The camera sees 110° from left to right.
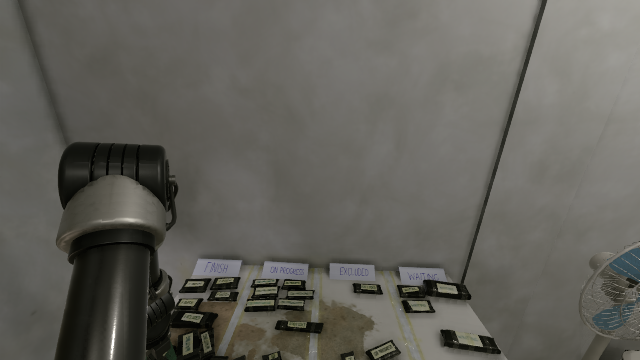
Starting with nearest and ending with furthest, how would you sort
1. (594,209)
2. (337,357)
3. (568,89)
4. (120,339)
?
(120,339), (337,357), (568,89), (594,209)

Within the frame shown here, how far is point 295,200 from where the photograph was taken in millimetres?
1001

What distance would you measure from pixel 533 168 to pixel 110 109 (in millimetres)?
1683

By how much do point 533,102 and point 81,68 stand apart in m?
1.66

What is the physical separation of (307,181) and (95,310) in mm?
787

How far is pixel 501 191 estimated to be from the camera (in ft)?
3.10

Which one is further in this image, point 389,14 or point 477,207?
point 477,207

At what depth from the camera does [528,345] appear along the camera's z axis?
126.2 cm

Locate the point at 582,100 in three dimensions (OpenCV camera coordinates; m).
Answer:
(0.945, -0.286, 0.823)

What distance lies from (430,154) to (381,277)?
59.8 centimetres

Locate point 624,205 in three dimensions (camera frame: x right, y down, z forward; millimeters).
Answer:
(1306, 109, 980)

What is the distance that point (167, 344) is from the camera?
1.711ft

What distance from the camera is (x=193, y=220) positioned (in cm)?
104.6

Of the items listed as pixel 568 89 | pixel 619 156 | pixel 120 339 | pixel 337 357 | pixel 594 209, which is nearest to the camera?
pixel 120 339

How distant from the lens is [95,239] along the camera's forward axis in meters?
0.23

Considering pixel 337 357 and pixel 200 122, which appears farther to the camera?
pixel 200 122

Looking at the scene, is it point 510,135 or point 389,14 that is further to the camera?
point 510,135

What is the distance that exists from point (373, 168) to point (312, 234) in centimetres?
40.9

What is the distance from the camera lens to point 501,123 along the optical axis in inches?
34.44

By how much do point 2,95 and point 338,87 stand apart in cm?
112.1

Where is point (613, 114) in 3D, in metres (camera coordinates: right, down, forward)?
(1.107, -0.247, 0.862)

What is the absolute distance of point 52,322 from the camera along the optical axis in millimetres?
919

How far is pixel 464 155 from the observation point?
3.013ft
